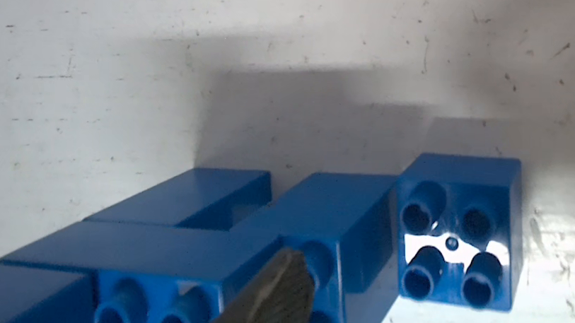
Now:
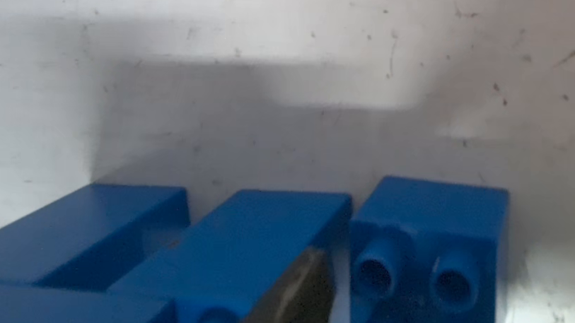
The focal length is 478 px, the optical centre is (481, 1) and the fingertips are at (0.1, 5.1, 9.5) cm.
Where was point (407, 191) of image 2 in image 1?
[439, 162]
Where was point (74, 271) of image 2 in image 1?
[196, 222]
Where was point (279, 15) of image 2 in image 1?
[337, 28]
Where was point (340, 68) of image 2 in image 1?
[385, 68]
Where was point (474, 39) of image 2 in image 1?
[489, 39]
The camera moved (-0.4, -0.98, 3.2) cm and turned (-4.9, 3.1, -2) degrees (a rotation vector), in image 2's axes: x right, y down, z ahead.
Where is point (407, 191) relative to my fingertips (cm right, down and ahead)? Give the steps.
Match in image 1: (439, 162)
Lens distortion: small
With the camera's turn undone = (439, 162) rotated by (4.9, -3.1, 2) degrees = (409, 117)
Shift in y = 117 − 191 = -74 px
Pixels from centre = 117 − 1 = 116 px
Depth = (focal length × move down − pixels from centre × move ahead) / shift = (478 × (-0.98) − 116 × 3.2) / (-74) = (-468.44 − 371.2) / (-74) = -839.64 / (-74) = 11.3 cm
Right of the camera ≈ -1.8 cm
Down from the camera ≈ 4.2 cm
Offset = (right, down, depth) − fingertips = (-1.8, 4.2, 11.3) − (0.1, 5.1, 9.5) = (-1.9, -0.9, 1.8) cm
Between the fingers? no
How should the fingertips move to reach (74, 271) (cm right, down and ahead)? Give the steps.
Match in image 1: (196, 222)
Lens distortion: small
With the camera's turn undone = (196, 222) rotated by (4.9, -3.1, 2) degrees = (164, 170)
Shift in y = 170 − 271 = -101 px
Pixels from centre = 170 − 1 = 169 px
Depth = (focal length × move down − pixels from centre × move ahead) / shift = (478 × (-0.98) − 169 × 3.2) / (-101) = (-468.44 − 540.8) / (-101) = -1009.24 / (-101) = 10.0 cm
Right of the camera ≈ -8.6 cm
Down from the camera ≈ 5.3 cm
Offset = (right, down, depth) − fingertips = (-8.6, 5.3, 10.0) − (0.1, 5.1, 9.5) = (-8.7, 0.2, 0.5) cm
Between the fingers? no
